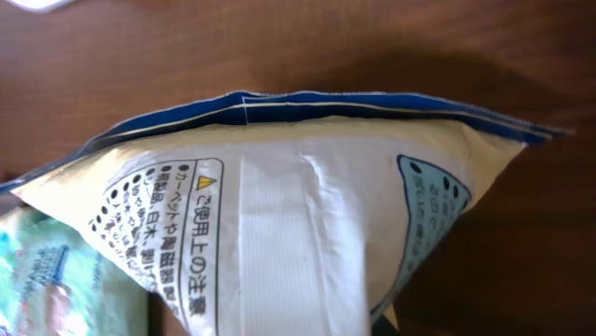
Query: i need the depth for the point at column 139, row 99
I need it in cm.
Result: about 18.2 cm
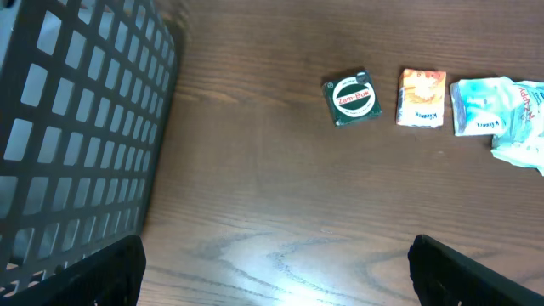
Query: i need the depth for the point at column 172, row 21
I need it in cm.
Result: about 43.1 cm
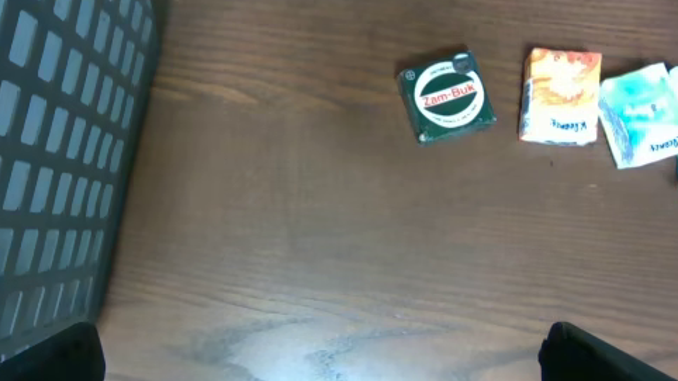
Query: i need the depth for the point at column 419, row 44
I need it in cm.
Result: about 40.8 cm
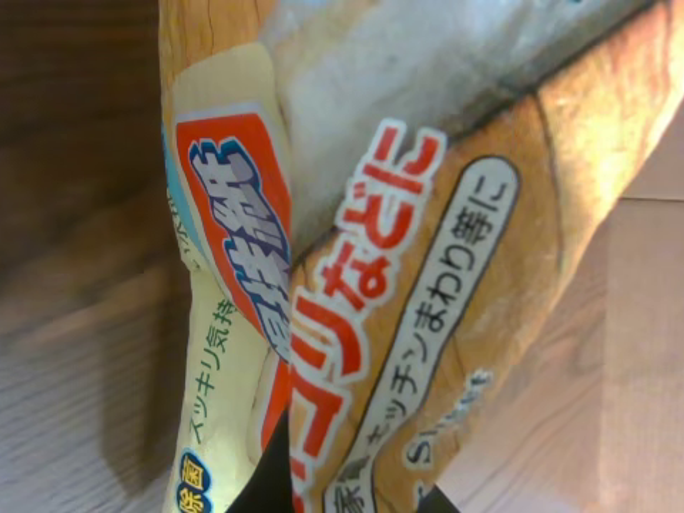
Query: i need the depth for the point at column 650, row 260
I need it in cm.
Result: about 46.6 cm
